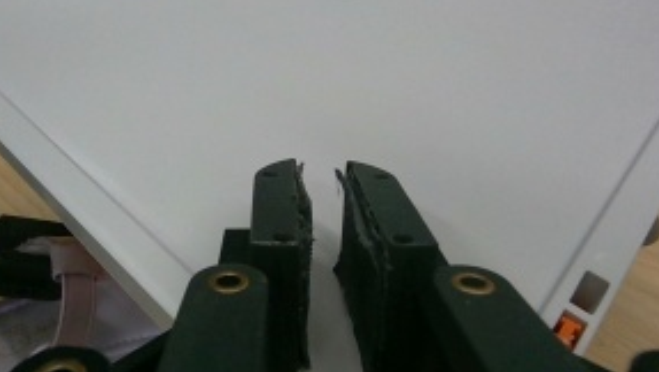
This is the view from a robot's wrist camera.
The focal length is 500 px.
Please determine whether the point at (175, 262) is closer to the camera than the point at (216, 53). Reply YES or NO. YES
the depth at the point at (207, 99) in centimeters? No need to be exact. 14 centimetres.
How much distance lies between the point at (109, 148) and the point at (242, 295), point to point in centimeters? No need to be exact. Roughly 8 centimetres in a straight line.
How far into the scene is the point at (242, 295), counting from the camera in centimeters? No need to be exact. I'd say 6 centimetres.
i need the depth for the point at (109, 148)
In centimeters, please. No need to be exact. Approximately 13 centimetres.
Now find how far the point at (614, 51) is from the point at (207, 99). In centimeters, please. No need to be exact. Somewhere around 13 centimetres.
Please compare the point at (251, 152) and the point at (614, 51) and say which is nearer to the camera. The point at (251, 152).
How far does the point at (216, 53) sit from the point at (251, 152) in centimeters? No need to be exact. They're about 6 centimetres apart.
